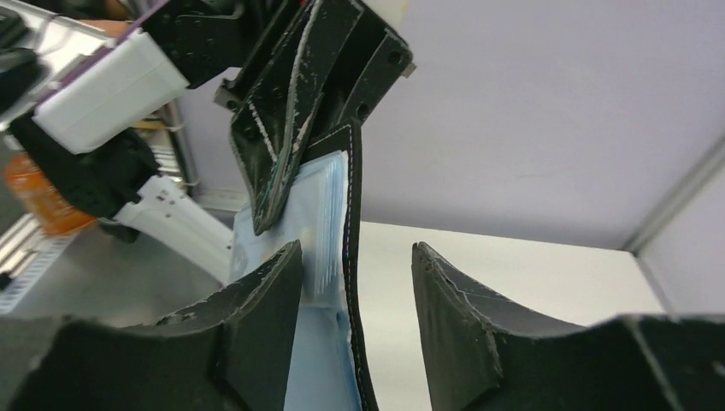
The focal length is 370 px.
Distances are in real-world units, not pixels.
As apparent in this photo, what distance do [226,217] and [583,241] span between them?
81.2cm

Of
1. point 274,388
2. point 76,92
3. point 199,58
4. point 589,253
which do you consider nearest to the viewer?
point 274,388

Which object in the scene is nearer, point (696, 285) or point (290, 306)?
point (290, 306)

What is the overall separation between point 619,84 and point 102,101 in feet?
2.371

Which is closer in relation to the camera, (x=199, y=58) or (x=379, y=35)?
(x=379, y=35)

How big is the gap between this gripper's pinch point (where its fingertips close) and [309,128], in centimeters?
6.8

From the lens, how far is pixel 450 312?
0.080 meters

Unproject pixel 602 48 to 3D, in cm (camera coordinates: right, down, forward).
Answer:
(37.5, -24.6, 56.9)

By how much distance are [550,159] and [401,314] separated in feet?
1.359

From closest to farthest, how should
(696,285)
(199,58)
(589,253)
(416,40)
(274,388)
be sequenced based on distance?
(274,388)
(199,58)
(416,40)
(696,285)
(589,253)

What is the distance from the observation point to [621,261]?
797mm

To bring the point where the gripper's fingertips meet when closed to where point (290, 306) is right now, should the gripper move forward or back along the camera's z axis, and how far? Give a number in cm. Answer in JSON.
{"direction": "back", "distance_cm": 3.8}

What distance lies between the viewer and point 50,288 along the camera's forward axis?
2.085 ft

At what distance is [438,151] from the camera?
0.731 metres

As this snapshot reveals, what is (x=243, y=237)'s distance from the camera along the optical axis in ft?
0.663

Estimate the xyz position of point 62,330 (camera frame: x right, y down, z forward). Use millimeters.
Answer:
(-27, 11, 34)

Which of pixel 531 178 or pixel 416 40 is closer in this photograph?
pixel 416 40

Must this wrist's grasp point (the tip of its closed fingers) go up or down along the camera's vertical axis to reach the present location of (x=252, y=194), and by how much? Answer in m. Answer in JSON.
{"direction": "up", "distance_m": 0.023}

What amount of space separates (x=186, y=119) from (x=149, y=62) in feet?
1.507

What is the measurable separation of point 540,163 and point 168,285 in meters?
0.738

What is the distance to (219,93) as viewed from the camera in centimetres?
21.3

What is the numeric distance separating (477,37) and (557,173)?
331 mm

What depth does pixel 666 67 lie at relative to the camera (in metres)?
0.578

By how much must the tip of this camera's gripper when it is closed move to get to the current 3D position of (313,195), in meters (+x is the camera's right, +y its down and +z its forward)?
(-0.019, -0.021, 0.008)

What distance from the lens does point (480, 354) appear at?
0.061 m

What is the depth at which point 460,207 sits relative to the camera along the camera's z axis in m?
0.822

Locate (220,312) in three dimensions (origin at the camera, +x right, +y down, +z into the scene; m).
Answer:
(-0.030, 0.022, 0.078)
